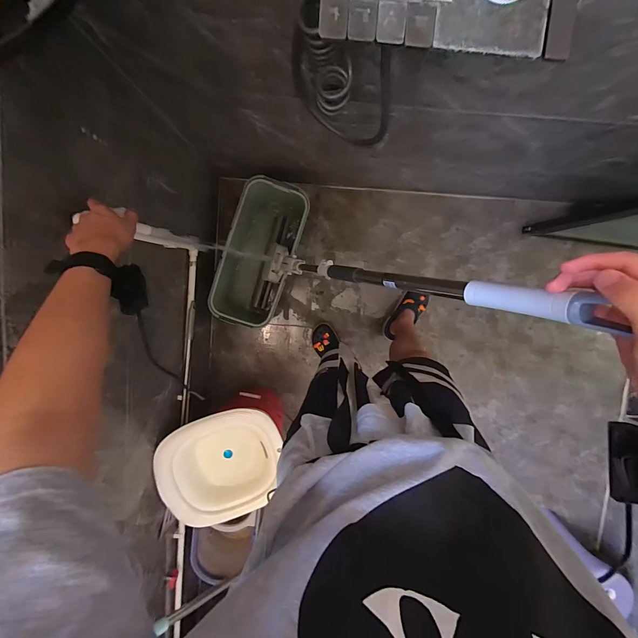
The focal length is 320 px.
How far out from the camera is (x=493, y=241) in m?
1.40

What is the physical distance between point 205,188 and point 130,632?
1217 millimetres

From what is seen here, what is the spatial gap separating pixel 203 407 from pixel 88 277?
1.18 m

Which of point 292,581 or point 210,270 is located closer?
point 292,581

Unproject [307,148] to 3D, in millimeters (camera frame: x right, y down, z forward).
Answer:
(-38, -554, 1028)

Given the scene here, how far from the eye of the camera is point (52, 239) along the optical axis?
0.54 meters

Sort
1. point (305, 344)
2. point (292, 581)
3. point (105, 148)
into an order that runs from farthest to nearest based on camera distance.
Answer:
point (305, 344) → point (105, 148) → point (292, 581)

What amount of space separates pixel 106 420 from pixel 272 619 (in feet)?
2.44

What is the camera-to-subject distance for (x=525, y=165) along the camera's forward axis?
44.38 inches

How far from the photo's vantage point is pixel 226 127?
91.8 centimetres

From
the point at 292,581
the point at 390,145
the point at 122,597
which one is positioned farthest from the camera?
the point at 390,145

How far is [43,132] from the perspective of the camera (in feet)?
1.60

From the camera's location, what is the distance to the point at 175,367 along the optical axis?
1086 millimetres

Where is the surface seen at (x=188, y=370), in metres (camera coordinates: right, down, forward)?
(-0.445, 0.173, 1.073)

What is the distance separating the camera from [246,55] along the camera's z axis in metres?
0.58

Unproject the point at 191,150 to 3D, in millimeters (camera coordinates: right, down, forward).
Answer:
(-397, -524, 981)

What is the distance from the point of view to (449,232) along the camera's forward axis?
4.418 feet

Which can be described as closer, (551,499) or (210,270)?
(210,270)

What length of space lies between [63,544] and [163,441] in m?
0.89

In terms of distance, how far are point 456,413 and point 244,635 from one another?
1.542 ft

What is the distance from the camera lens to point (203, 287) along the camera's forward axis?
1.25 m

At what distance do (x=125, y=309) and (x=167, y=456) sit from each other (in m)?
0.76

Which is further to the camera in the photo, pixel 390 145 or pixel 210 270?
pixel 210 270
